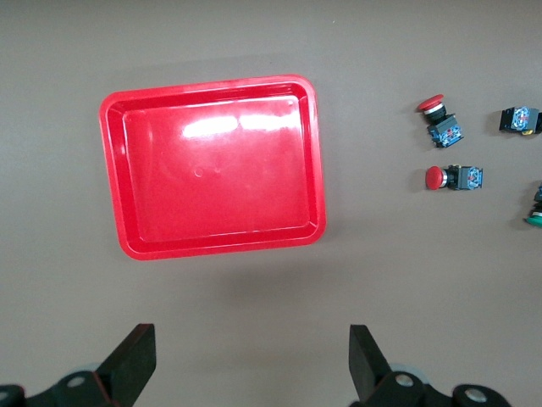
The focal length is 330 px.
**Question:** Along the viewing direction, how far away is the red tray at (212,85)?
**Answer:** 490 millimetres.

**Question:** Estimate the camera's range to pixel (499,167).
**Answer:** 540 millimetres.

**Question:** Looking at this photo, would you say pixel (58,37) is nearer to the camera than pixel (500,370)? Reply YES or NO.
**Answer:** YES.

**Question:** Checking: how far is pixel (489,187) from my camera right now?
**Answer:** 544 millimetres.

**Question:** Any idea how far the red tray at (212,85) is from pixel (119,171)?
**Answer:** 199 millimetres.

